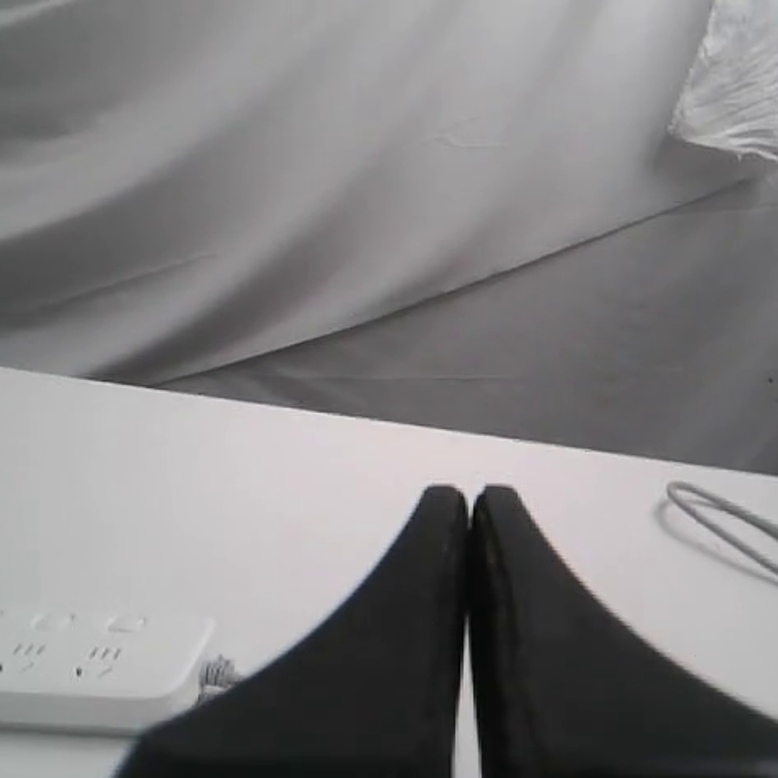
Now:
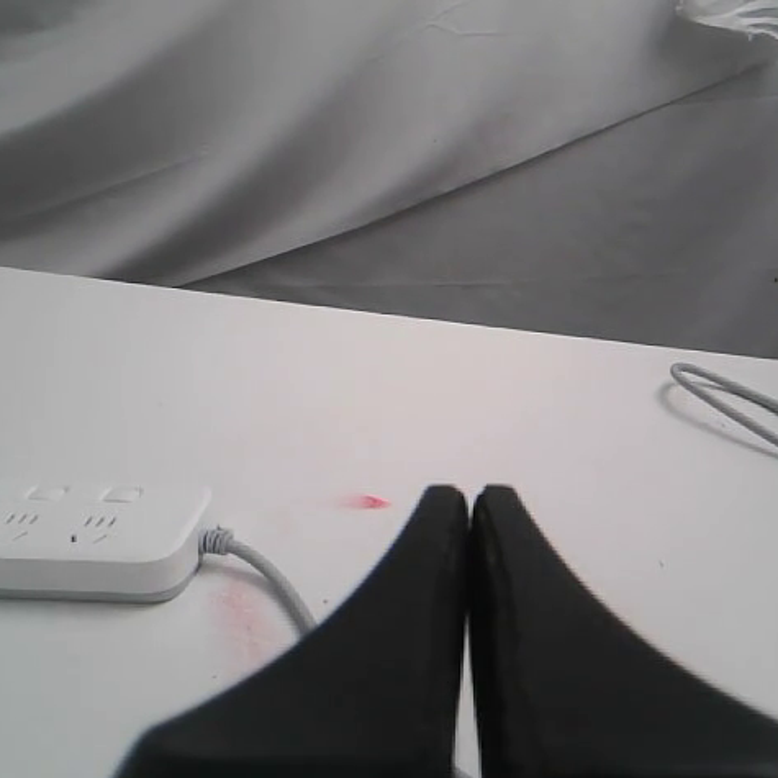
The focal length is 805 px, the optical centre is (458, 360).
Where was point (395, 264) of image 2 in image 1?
[397, 359]
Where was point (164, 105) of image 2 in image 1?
[179, 206]
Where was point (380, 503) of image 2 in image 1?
hidden
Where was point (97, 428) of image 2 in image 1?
[103, 544]
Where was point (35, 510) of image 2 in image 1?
[41, 639]
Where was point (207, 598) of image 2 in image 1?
hidden
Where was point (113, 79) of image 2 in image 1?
[131, 182]
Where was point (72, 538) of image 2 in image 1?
[78, 671]
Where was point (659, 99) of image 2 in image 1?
[653, 208]
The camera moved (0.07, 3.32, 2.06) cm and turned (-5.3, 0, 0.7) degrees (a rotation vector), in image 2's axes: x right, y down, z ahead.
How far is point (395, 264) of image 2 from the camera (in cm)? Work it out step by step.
Match in image 1: (397, 359)
Lens distortion: small
Corrected for the turn = (397, 359) rotated by (5.3, 0, -0.7) degrees = (396, 285)
Parallax in y = 285 - 264 = 21 px
Pixels from centre = 285 - 360 = -75 px
Depth = (focal length · move down - pixels from centre · move ahead) / parallax = (805 · 3.32 - (-75) · 2.06) / 21 = (2672.6 - (-154.5)) / 21 = 2827.1 / 21 = 134.6 cm
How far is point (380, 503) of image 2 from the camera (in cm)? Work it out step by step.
Match in image 1: hidden, so can't triangulate
Estimated depth ≈ 49.2 cm
